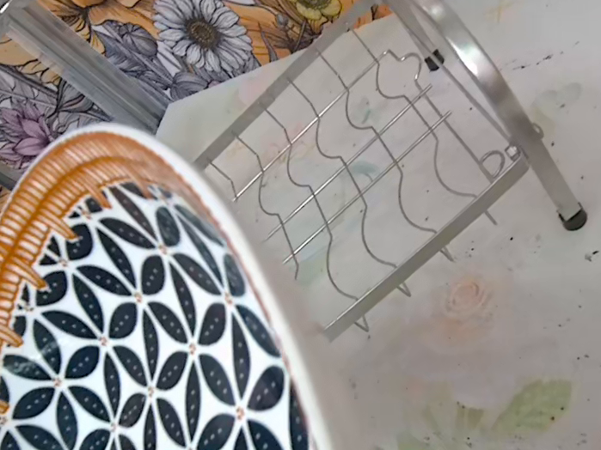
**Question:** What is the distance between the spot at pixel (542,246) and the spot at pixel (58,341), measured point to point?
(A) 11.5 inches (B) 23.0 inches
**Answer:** A

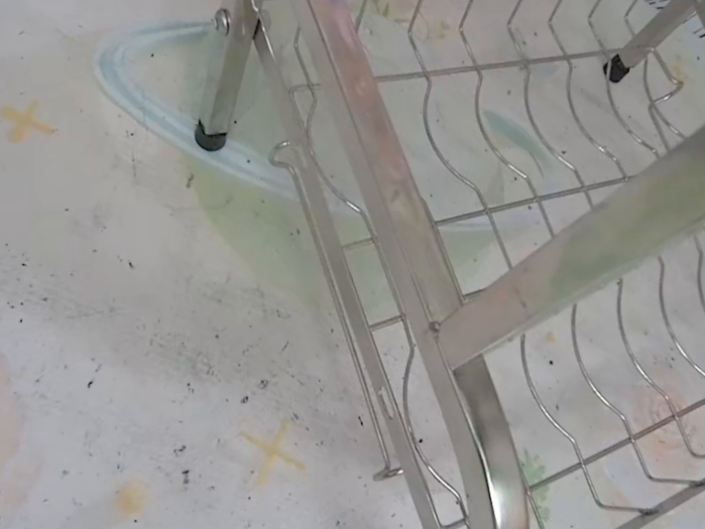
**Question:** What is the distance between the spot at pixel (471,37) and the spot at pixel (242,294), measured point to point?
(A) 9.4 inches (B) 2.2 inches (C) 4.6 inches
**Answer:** A

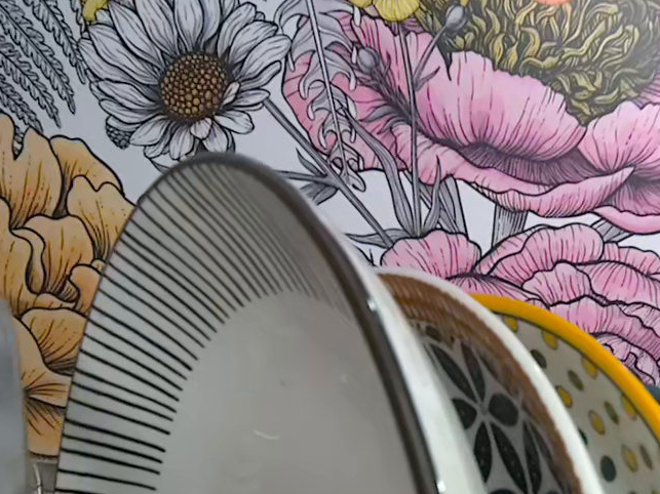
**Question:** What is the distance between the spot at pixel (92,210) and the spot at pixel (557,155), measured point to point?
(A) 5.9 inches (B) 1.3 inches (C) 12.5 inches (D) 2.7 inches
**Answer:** C

